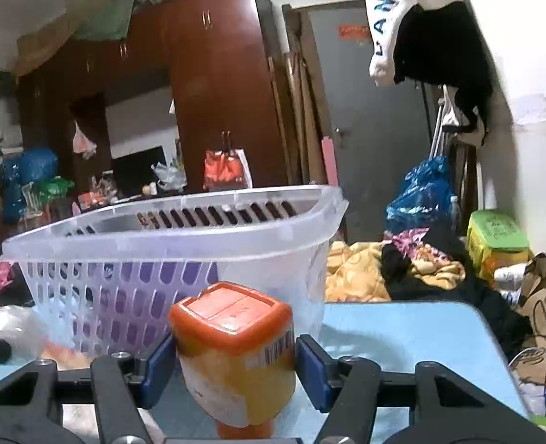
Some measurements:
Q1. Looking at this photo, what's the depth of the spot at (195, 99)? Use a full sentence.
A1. The picture puts the spot at (195, 99) at a depth of 2.53 metres.

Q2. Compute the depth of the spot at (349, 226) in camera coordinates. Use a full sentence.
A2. The camera sees the spot at (349, 226) at a depth of 2.72 metres.

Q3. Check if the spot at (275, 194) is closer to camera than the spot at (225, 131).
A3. yes

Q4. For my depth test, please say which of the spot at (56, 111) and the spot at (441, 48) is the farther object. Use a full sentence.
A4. Between the spot at (56, 111) and the spot at (441, 48), the greater distance from the camera belongs to the spot at (56, 111).

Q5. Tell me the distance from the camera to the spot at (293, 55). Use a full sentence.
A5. Judging by eye, the spot at (293, 55) is 2.71 metres from the camera.

